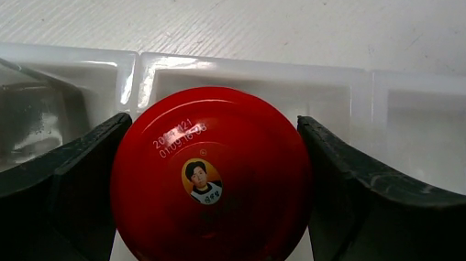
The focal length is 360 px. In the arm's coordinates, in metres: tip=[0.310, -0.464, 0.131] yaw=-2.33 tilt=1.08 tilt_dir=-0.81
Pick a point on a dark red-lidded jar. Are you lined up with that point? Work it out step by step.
Dark red-lidded jar: at (210, 167)
Spot straight below the gripper: (215, 123)
Offset right in the picture ≈ -0.003 m
Offset up in the picture ≈ -0.016 m
Picture right, in the arm's axes = (cos(yaw), sin(yaw)) = (cos(-2.33), sin(-2.33)) = (-0.688, -0.725)
Picture up, in the arm's axes = (-sin(yaw), cos(yaw)) = (0.725, -0.688)
Move = offset right × picture right + offset up × picture up = -0.003 × (-0.688, -0.725) + (-0.016) × (0.725, -0.688) = (-0.010, 0.013) m
Goal = tip + move = (0.310, -0.464) + (-0.010, 0.013) = (0.300, -0.451) m
Length of the move = √((-0.010)² + 0.013²) = 0.016 m
Lined up (within 0.02 m)? 0.016 < 0.02, so yes
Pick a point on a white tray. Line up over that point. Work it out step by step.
White tray: at (253, 69)
Spot straight below the gripper: (215, 123)
Offset right in the picture ≈ 0.021 m
Offset up in the picture ≈ 0.031 m
Picture right, in the arm's axes = (cos(yaw), sin(yaw)) = (cos(-2.33), sin(-2.33)) = (-0.688, -0.725)
Picture up, in the arm's axes = (-sin(yaw), cos(yaw)) = (0.725, -0.688)
Move = offset right × picture right + offset up × picture up = 0.021 × (-0.688, -0.725) + 0.031 × (0.725, -0.688) = (0.008, -0.037) m
Goal = tip + move = (0.310, -0.464) + (0.008, -0.037) = (0.318, -0.501) m
Length of the move = √(0.008² + (-0.037)²) = 0.038 m
Lined up before moving (within 0.02 m)? 0.038 ≥ 0.02, so no
